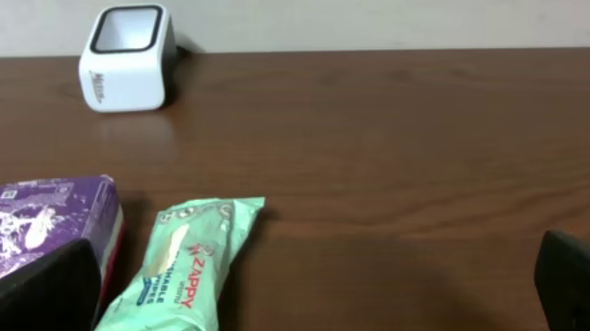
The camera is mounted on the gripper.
Work out how far the white rounded barcode scanner at (128, 52) is from the camera's viewpoint. Tell me briefly. Answer: 45.5cm, roughly.
Please find the distance between the pale teal soft pouch at (160, 319) and the gripper's fingertips. Tell me briefly. Answer: The gap is 16.5cm.
How far do I shift left or right to line up with the white rounded barcode scanner at (128, 52)? Tell me briefly. Answer: 19.3cm left to line up with the white rounded barcode scanner at (128, 52).
